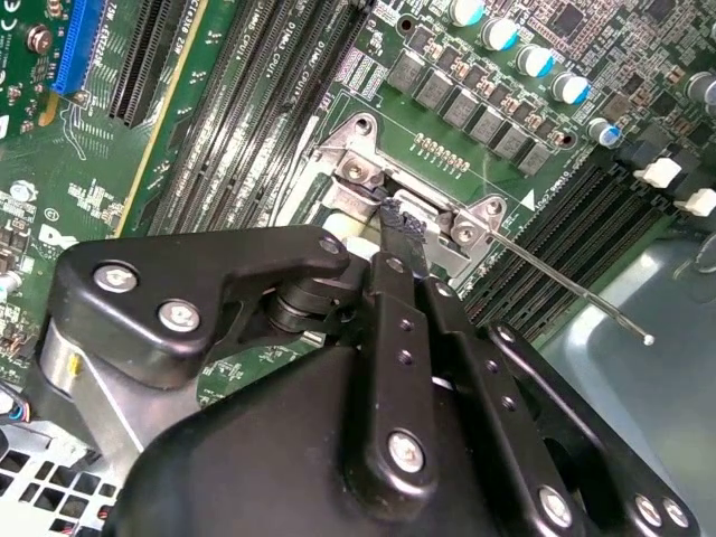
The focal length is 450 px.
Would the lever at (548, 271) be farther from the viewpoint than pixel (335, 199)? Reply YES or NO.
NO.
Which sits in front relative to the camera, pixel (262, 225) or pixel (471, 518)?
Pixel (471, 518).
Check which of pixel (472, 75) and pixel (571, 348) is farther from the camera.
Pixel (571, 348).
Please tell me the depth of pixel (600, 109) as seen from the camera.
5.6 inches.
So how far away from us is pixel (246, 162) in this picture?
5.9 inches.
